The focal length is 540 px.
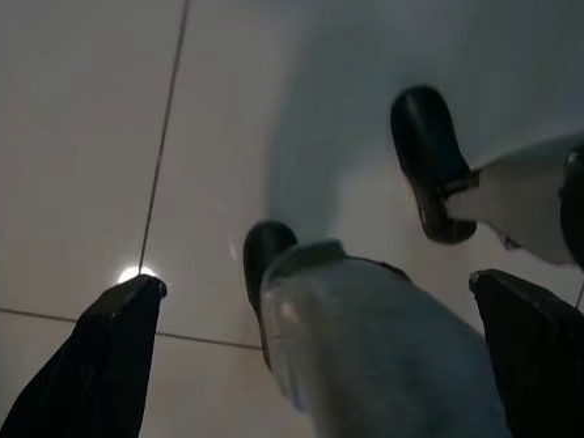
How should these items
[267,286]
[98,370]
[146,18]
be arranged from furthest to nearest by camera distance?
[146,18] → [267,286] → [98,370]

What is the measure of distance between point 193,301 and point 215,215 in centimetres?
10.6

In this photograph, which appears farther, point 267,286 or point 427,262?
point 427,262

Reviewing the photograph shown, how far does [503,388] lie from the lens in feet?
0.330

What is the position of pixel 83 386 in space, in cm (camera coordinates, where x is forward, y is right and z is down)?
(7.2, -2.9, 2.3)

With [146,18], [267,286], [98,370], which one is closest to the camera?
[98,370]

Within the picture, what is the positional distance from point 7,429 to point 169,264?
55.8 cm

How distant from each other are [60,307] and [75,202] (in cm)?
12.5

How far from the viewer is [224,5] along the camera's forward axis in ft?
1.887

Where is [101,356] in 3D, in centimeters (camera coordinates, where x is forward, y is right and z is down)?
(7.7, -2.8, 2.0)

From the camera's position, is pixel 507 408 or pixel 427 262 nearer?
pixel 507 408

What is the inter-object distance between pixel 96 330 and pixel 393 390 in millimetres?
94

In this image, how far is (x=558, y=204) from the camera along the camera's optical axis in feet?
0.976

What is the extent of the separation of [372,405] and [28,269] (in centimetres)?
55.1

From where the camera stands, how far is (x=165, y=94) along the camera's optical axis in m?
0.585

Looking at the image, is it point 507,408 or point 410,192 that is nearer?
point 507,408

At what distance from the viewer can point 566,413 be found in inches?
3.13

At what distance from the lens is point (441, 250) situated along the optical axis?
0.655 meters

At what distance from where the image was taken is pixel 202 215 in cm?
61.0

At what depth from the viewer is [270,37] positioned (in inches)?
23.13

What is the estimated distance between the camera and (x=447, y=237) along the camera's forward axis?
61.2cm

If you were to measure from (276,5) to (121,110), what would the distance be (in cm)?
20.7

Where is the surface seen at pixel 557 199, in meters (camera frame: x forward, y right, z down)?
(0.298, 0.145, -0.011)
